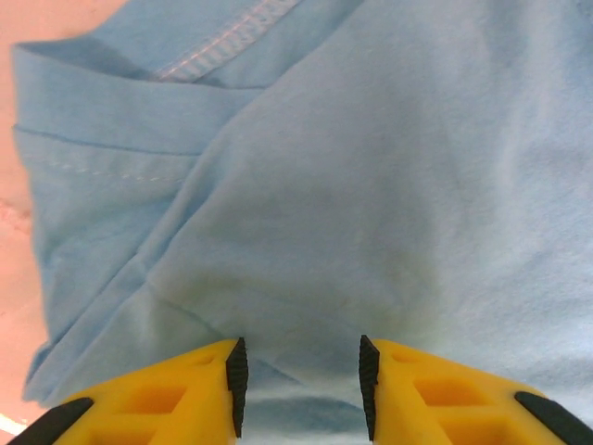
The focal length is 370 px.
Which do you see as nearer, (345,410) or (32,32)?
(32,32)

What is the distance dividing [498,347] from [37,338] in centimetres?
13.0

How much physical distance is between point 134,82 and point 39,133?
2.7 cm

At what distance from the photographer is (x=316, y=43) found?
90 millimetres

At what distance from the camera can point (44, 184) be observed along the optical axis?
9.1cm

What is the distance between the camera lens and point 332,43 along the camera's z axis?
9.0cm

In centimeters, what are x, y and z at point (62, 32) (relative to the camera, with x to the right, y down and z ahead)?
(-5.6, -4.5, 8.6)

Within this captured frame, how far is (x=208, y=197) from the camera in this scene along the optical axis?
0.094 metres

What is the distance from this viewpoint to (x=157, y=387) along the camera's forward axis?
2.77 inches

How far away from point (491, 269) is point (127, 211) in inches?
3.96

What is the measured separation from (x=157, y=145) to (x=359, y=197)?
0.054 meters

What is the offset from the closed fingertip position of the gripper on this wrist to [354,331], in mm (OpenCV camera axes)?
(15, -4, 9)

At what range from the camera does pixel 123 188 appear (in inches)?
3.65

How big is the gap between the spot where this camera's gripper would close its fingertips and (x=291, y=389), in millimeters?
18

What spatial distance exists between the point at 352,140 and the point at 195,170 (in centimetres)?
4.1

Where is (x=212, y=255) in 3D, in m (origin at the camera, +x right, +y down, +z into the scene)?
(-0.022, 0.009, 0.097)

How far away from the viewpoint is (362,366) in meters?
0.092

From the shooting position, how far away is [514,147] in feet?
0.319

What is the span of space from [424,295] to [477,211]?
0.089 ft

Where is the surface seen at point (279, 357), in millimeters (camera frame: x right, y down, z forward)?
(-5, 38, 102)

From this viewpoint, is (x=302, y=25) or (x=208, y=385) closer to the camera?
(x=208, y=385)

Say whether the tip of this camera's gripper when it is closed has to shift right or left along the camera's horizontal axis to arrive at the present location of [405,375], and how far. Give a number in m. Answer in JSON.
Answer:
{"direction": "right", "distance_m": 0.019}

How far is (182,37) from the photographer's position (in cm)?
8.8

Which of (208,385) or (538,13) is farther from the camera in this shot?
(538,13)

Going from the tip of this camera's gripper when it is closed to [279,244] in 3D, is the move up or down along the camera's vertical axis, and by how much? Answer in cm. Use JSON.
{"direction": "up", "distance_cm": 2.9}
